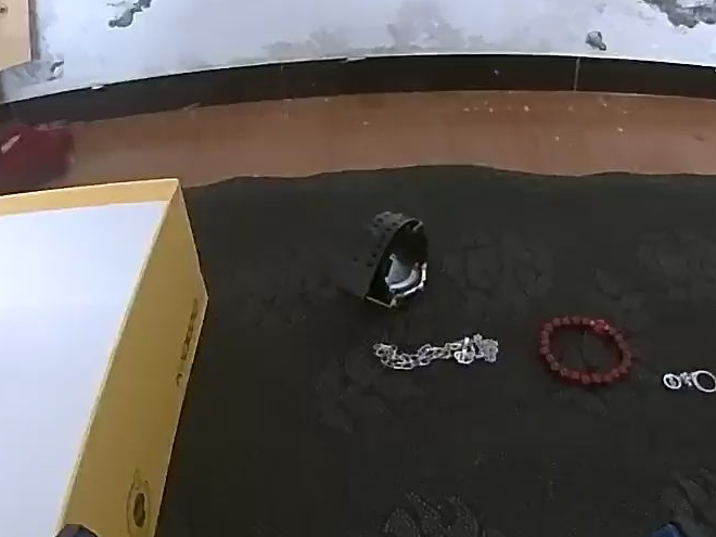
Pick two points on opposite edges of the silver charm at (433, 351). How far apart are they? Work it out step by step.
Actual span: about 8.4 cm
Endpoints: (377, 356), (498, 347)
Span in the image = sqrt((498 - 377)^2 + (356 - 347)^2) = 121 px
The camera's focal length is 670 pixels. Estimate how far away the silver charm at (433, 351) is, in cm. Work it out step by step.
Depth = focal length * actual span / span in the image = 670 * 8.4 / 121 = 46.5 cm
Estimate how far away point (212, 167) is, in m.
1.47
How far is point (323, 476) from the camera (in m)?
0.39
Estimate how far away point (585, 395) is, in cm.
42.1
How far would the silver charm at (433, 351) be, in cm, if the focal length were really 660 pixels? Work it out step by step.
Depth = focal length * actual span / span in the image = 660 * 8.4 / 121 = 45.8 cm
